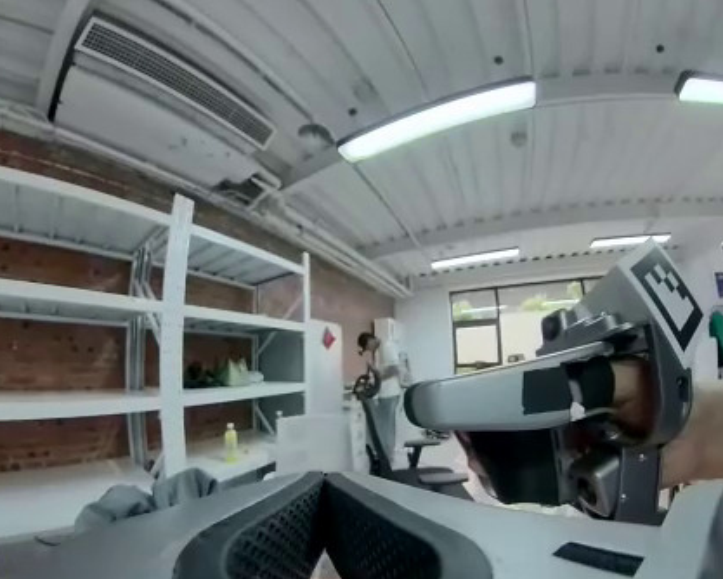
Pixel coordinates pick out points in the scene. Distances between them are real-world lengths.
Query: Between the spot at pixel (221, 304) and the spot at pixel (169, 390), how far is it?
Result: About 1.10 metres.
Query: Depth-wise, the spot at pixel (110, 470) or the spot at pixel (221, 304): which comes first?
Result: The nearer one is the spot at pixel (110, 470).
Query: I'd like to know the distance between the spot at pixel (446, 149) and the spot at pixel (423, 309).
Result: I'd say 3.61 metres.
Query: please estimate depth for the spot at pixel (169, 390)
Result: I'd estimate 0.85 metres.
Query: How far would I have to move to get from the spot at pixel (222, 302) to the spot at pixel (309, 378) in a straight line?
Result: Just about 0.93 metres.
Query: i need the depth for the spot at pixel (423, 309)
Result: Its depth is about 5.37 metres.
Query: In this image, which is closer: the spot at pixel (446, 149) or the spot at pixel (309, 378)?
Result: The spot at pixel (309, 378) sits closer.
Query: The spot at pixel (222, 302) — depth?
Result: It's roughly 1.88 metres from the lens.
